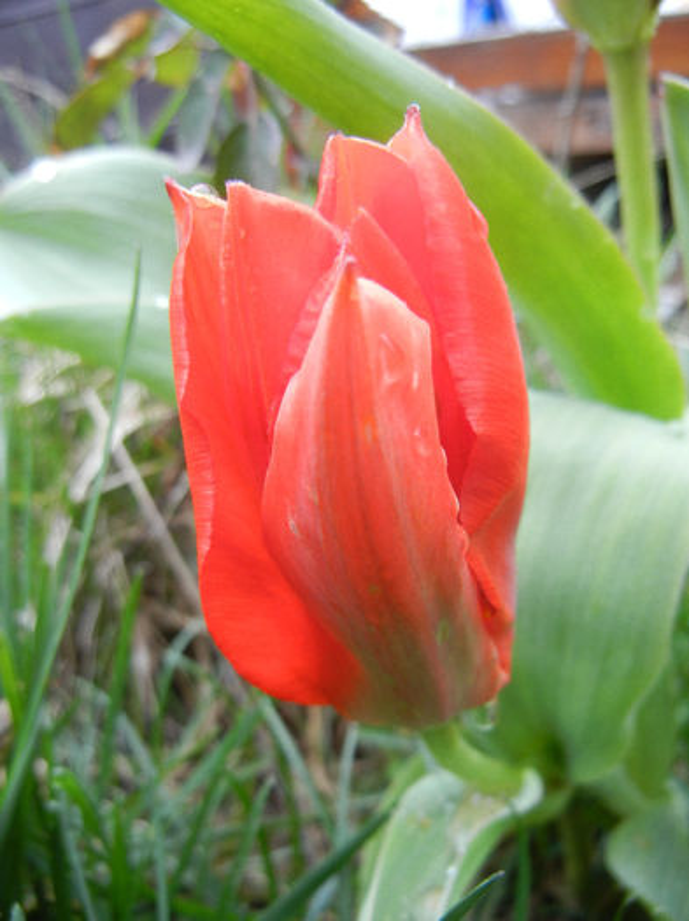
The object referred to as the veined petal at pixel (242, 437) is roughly 0.054 m long.
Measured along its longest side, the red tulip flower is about 0.063 m.
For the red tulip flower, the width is 0.037 m.
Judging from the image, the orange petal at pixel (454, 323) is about 0.061 m long.
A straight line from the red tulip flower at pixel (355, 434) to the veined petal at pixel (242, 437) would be 0.018 m long.
